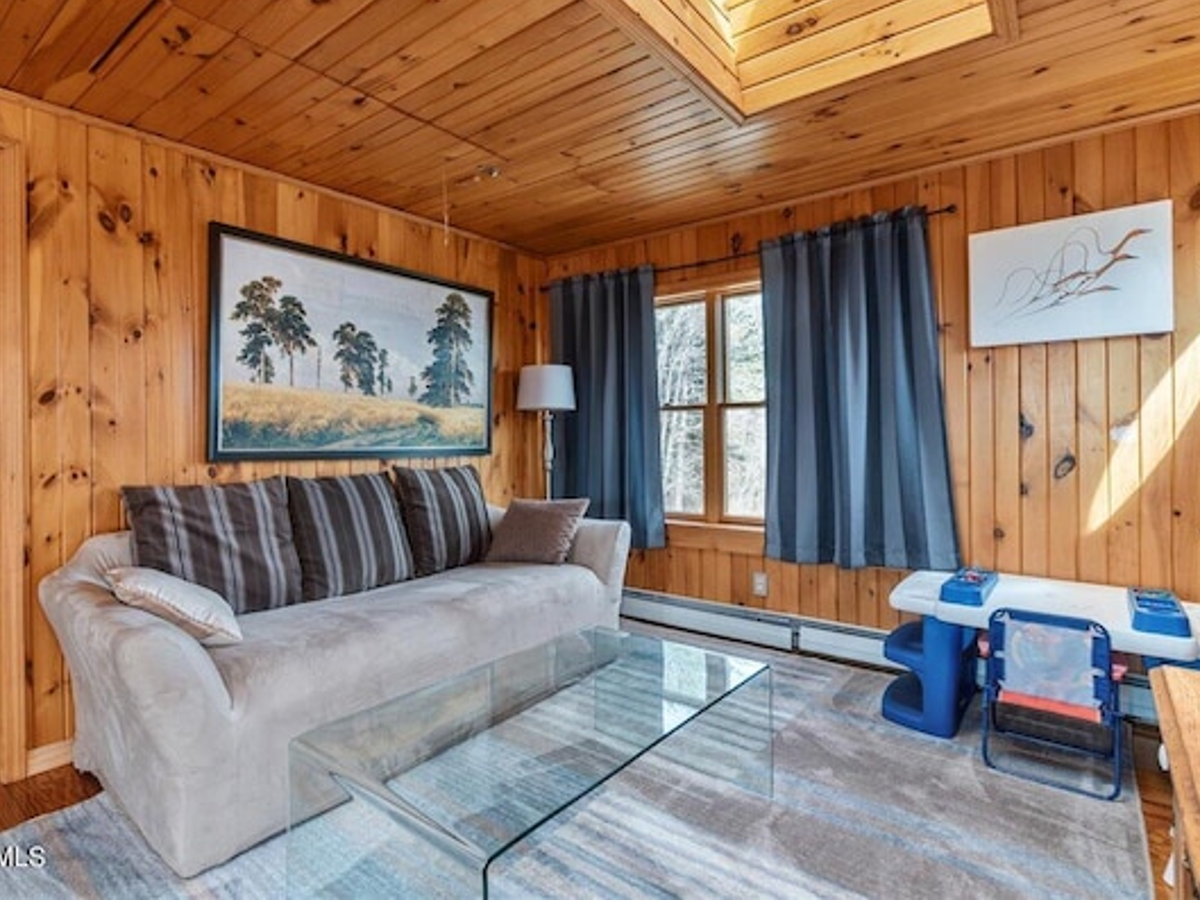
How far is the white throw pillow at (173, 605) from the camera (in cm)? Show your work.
Edge pixels: (107, 569), (243, 638)
True span ≈ 43.3 cm
Span in pixels = √((243 − 107)² + (638 − 569)²) = 153 px
Focal length ≈ 660 px
Distance from the camera = focal length × true span ÷ span in pixels = 660 × 43.3 ÷ 153 = 186.8 cm
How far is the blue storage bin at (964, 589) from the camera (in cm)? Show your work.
Edge pixels: (940, 587), (994, 587)
True span ≈ 19.3 cm
Span in pixels = 994 − 940 = 54 px
Distance from the camera = focal length × true span ÷ span in pixels = 660 × 19.3 ÷ 54 = 235.9 cm
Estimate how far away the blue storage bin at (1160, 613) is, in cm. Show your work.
Edge pixels: (1130, 617), (1189, 617)
True span ≈ 18.9 cm
Span in pixels = 1189 − 1130 = 59 px
Distance from the camera = focal length × true span ÷ span in pixels = 660 × 18.9 ÷ 59 = 211.4 cm
